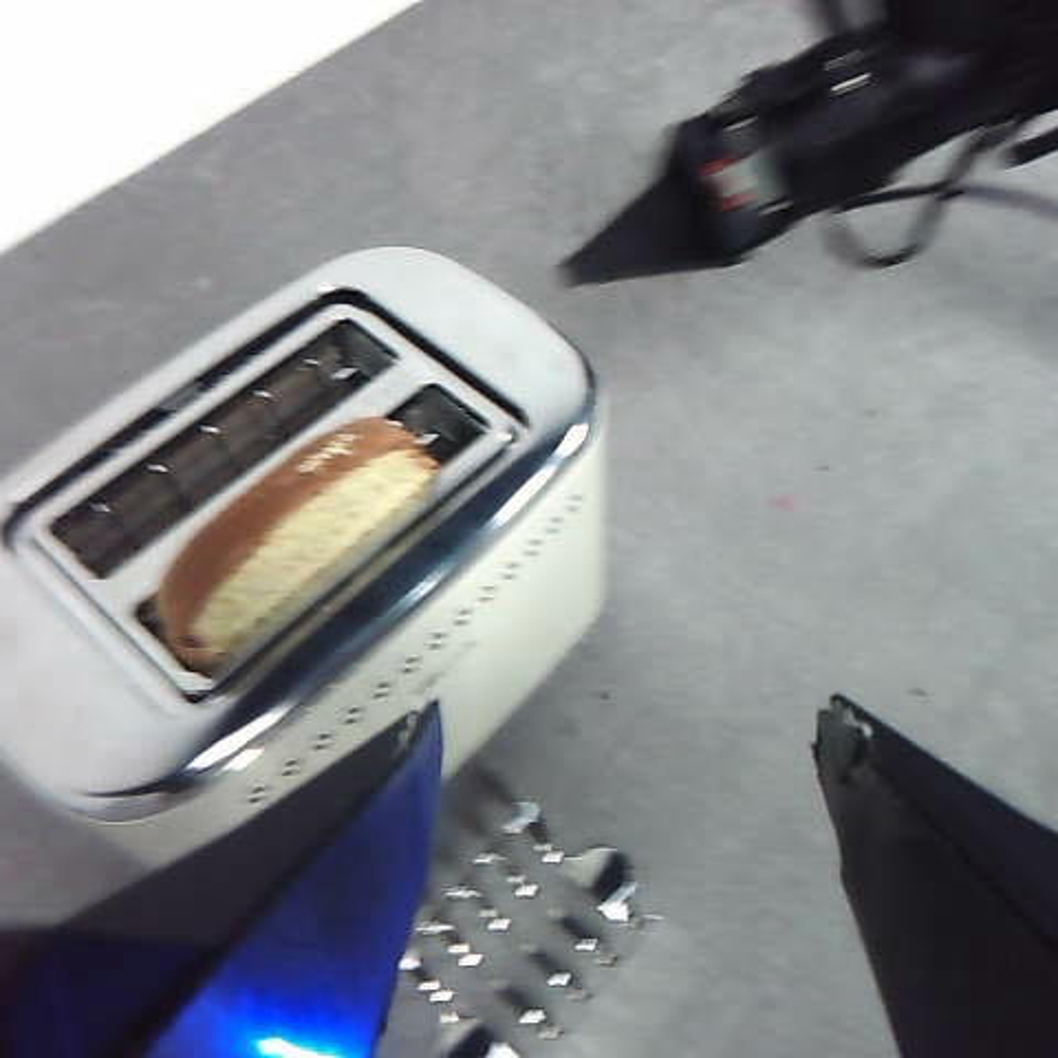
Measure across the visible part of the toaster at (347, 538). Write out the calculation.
Real span ≈ 24.8 cm
Opposite edges: (16, 772), (589, 368)
Apparent span = √((589 − 16)² + (772 − 368)²) = 701 px
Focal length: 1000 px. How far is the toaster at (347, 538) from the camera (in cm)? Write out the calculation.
Depth = focal length × real span / apparent span = 1000 × 24.8 / 701 = 35.4 cm
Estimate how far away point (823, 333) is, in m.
0.667
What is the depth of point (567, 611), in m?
0.488
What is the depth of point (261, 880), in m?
0.085
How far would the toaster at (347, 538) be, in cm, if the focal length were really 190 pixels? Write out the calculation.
Depth = focal length × real span / apparent span = 190 × 24.8 / 701 = 6.7 cm
